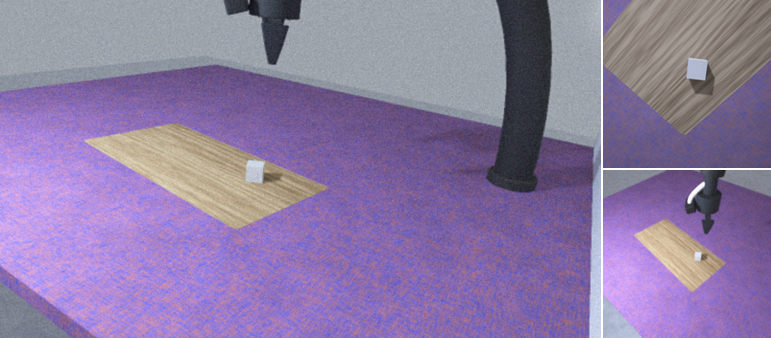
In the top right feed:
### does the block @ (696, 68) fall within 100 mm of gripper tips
No

